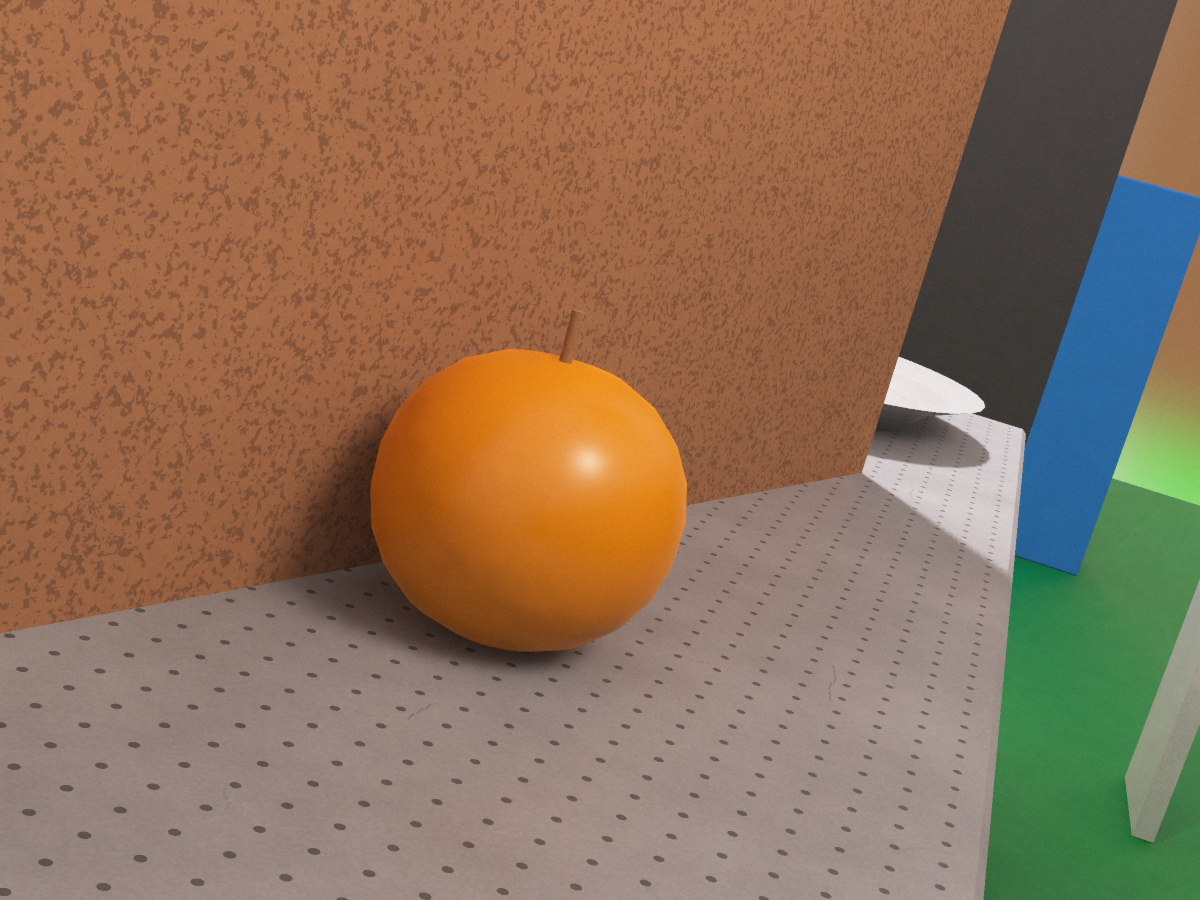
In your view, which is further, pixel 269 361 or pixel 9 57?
pixel 269 361

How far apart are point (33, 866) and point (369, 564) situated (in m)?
0.138

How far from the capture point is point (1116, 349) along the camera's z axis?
11.232 ft

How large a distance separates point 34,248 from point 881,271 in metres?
0.308

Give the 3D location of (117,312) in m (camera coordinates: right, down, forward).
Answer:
(-0.078, -0.022, 0.257)

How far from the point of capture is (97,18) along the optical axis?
0.768 feet

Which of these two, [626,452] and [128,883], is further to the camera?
[626,452]

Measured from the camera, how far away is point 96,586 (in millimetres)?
274

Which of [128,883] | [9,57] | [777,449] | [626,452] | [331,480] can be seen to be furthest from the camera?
[777,449]

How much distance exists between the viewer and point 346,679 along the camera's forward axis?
27.8 cm

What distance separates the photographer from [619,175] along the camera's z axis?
1.176 feet

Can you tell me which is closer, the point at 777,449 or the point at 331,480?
the point at 331,480

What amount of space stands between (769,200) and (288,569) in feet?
0.571

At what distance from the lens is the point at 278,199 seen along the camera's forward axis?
27.6 centimetres

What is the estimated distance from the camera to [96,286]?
251 mm

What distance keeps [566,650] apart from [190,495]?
0.081 m

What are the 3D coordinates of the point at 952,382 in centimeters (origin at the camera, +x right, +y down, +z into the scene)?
(14.8, -2.8, 66.5)

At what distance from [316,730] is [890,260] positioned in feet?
0.966

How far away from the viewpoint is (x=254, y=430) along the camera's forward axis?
0.292 meters

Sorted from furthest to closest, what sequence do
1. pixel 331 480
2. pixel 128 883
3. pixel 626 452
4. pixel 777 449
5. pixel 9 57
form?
1. pixel 777 449
2. pixel 331 480
3. pixel 626 452
4. pixel 9 57
5. pixel 128 883

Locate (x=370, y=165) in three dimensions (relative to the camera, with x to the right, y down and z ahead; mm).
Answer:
(-42, -52, 292)

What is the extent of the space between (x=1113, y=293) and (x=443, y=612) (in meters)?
3.330

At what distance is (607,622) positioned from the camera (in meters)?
0.296
